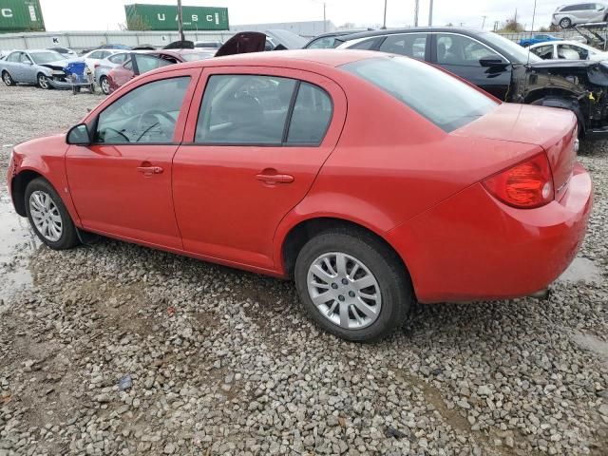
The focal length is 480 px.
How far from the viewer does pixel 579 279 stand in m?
3.54

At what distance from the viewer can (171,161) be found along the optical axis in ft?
10.6

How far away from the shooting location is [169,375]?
8.99 feet

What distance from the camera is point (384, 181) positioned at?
96.5 inches

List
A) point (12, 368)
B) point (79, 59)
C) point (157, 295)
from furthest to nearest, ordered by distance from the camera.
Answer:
point (79, 59)
point (157, 295)
point (12, 368)

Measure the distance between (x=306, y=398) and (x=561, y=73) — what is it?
606cm

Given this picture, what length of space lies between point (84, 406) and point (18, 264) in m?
2.27

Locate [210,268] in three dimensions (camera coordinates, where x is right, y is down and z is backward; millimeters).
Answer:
(-762, 329, -3943)

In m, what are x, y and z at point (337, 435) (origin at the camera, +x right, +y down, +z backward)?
(0.16, 0.98, -2.29)

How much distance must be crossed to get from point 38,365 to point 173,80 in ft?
6.68

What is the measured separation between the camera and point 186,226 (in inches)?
131

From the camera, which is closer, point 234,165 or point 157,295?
point 234,165

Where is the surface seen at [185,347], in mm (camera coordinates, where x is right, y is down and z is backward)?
(-728, 734, -2980)

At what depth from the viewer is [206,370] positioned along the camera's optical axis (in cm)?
277

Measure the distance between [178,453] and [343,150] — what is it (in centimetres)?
170

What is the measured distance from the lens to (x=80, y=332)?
3168mm

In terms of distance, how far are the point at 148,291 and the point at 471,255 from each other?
241 centimetres

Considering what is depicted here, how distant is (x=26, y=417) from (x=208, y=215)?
1.50m

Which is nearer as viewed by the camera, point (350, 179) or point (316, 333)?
point (350, 179)

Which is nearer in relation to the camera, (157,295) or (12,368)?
(12,368)

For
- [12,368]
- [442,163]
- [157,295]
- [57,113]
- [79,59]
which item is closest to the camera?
[442,163]

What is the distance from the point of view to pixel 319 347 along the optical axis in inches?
115

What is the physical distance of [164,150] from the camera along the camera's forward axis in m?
3.30
